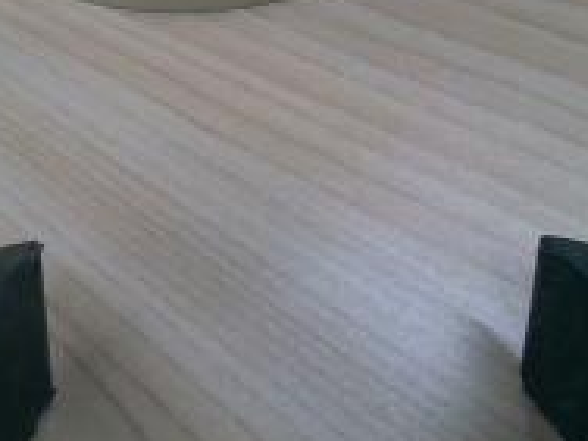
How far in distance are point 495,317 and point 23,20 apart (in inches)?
4.22

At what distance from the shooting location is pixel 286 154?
0.12m

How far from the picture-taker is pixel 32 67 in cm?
12.9

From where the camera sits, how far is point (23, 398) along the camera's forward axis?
3.09 inches

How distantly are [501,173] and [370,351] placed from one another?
4.3 cm

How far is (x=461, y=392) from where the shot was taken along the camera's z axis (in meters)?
0.10

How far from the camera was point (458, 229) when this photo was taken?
0.12 m

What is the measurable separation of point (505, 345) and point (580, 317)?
0.03m

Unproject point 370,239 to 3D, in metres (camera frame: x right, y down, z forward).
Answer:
(0.013, 0.003, 0.116)

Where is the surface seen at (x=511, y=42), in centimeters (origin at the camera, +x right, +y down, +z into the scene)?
(4.3, -3.6, 14.2)

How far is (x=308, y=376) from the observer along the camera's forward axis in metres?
0.10

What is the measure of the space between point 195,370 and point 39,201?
0.135ft

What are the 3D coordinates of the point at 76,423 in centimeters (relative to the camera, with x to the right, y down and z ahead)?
(-3.2, 3.0, 9.6)

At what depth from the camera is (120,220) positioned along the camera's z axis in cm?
11.4

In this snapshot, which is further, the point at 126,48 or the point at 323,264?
the point at 126,48

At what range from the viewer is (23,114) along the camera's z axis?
0.12 meters

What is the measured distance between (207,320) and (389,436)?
0.03m

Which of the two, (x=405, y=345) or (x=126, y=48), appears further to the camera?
(x=126, y=48)

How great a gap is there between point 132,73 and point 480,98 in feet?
0.22

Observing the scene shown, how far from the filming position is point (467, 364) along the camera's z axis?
0.350ft

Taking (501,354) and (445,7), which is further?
(445,7)
